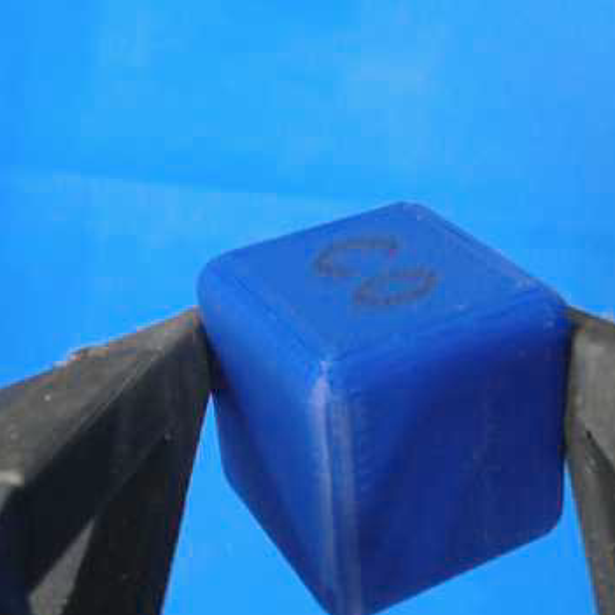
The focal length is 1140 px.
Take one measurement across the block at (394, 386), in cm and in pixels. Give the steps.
Physical size ≈ 5.6 cm
Opposite edges: (346, 218), (449, 579)
Apparent size = √((449 - 346)² + (579 - 218)²) = 375 px
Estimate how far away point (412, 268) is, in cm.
15.9
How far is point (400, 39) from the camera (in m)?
0.64
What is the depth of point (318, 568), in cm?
15.2
